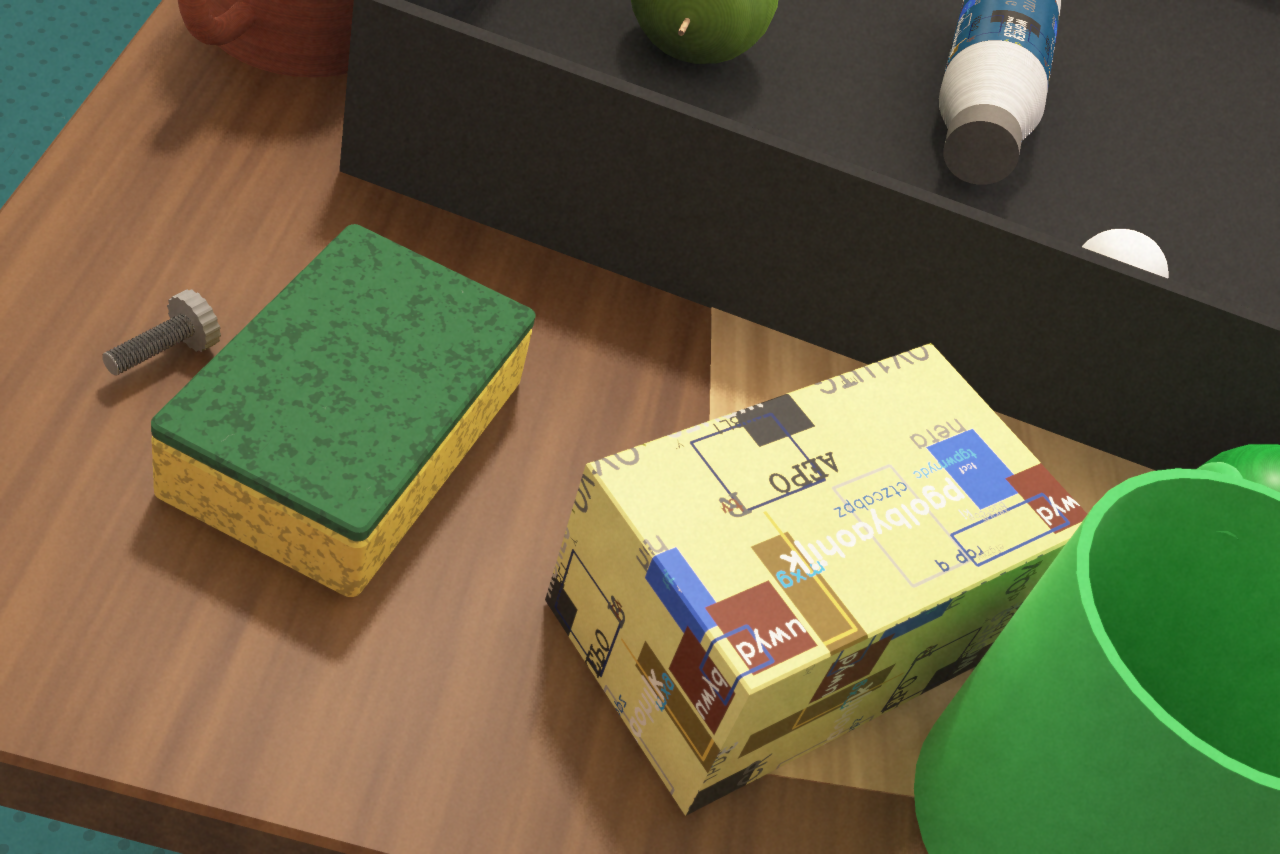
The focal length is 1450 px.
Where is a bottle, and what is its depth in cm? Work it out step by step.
Location: (996, 84)
Edges: (943, 79), (1045, 96)
Size in the image = sqrt((1045 - 943)**2 + (96 - 79)**2) = 103 px
Real size ~ 4.2 cm
Depth = focal length * real size / size in the image = 1450 * 4.2 / 103 = 59.1 cm
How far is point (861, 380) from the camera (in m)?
0.42
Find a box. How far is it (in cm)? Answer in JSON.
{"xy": [802, 566], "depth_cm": 37.0}
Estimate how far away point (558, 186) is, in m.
0.51
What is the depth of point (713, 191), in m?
0.49
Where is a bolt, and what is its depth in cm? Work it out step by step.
Location: (179, 328)
Edges: (106, 367), (212, 310)
Size in the image = sqrt((212 - 106)**2 + (367 - 310)**2) = 120 px
Real size ~ 3.6 cm
Depth = focal length * real size / size in the image = 1450 * 3.6 / 120 = 43.5 cm
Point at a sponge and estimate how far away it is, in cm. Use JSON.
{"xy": [341, 408], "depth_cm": 41.3}
